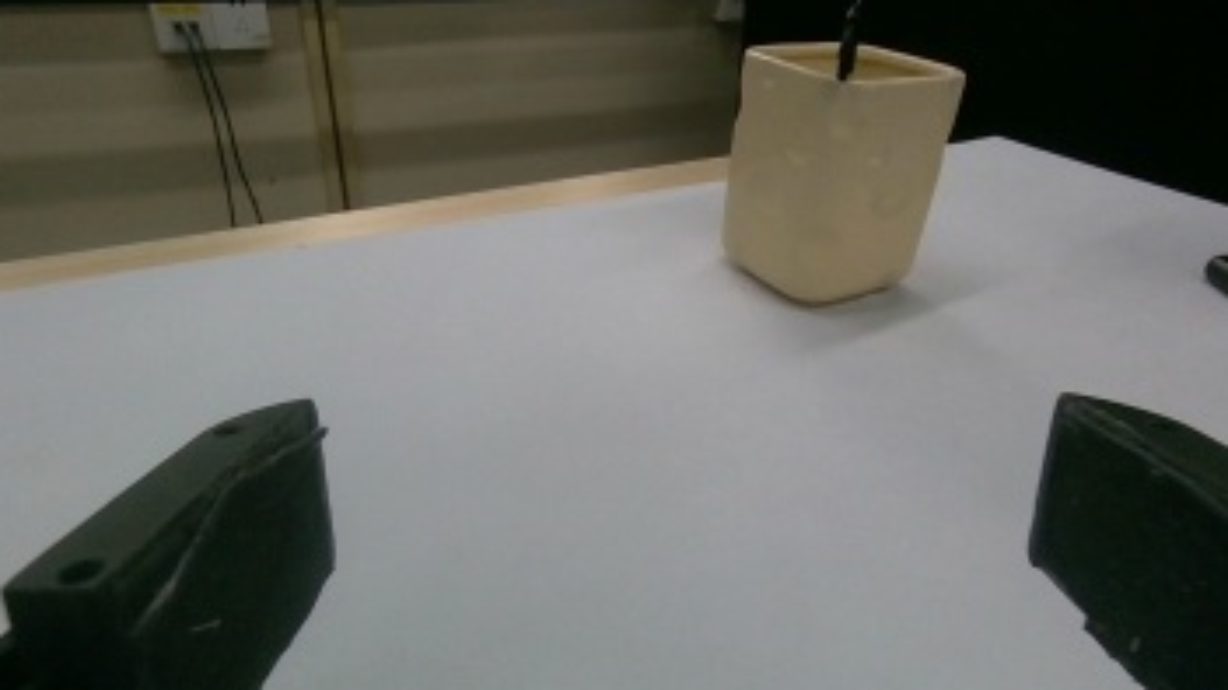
What distance is the cup from the camera at? (Unit: centimetres) A rough figure will do. Digits only. -> 33
Am I right that the cup is wider than 7 cm? -> yes
